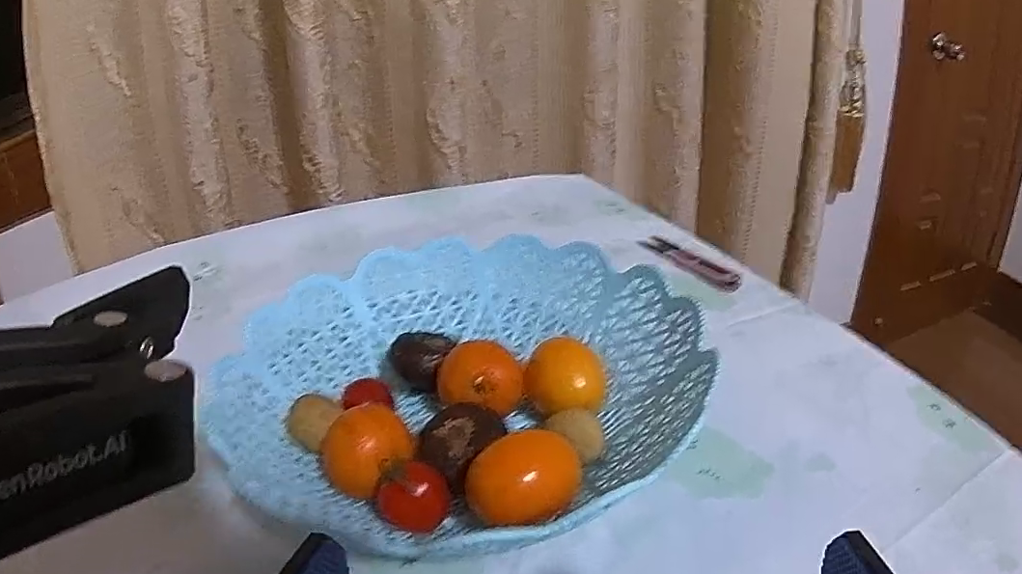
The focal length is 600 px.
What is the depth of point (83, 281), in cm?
38.5
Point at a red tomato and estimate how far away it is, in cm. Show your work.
Position in the image: (411, 497)
Endpoints: (389, 473), (439, 523)
Size in pixels = √((439 - 389)² + (523 - 473)²) = 71 px
Real size ≈ 2.6 cm
Depth = focal length × real size / size in pixels = 600 × 2.6 / 71 = 22.0 cm
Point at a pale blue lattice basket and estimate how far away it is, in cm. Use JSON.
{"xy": [518, 292], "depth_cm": 32.8}
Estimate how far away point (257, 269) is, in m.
0.423
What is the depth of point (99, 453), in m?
0.068
